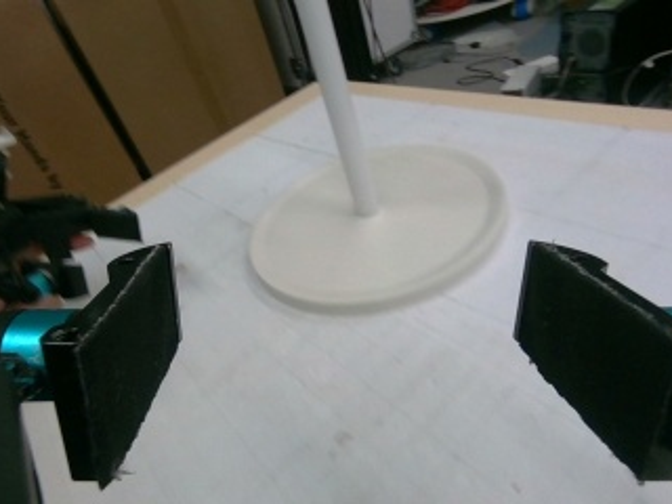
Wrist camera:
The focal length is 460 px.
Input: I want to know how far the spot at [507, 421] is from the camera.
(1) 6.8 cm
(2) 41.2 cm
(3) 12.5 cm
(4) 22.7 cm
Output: (4) 22.7 cm
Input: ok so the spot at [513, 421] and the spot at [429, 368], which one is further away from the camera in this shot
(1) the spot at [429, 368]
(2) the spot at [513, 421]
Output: (1) the spot at [429, 368]
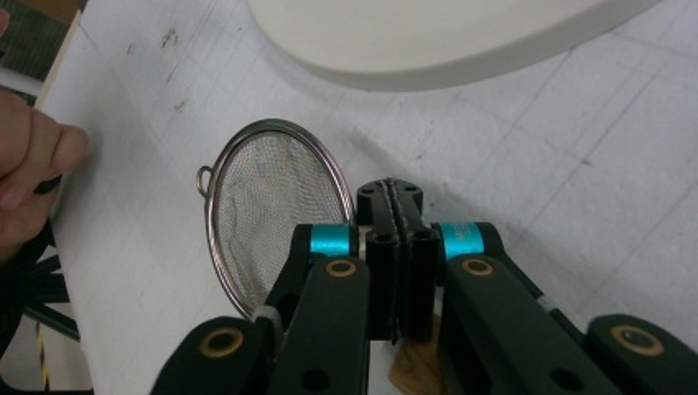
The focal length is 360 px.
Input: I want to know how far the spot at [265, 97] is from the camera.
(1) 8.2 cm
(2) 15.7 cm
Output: (2) 15.7 cm
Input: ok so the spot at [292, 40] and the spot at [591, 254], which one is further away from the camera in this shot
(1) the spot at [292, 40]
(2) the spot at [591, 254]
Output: (1) the spot at [292, 40]
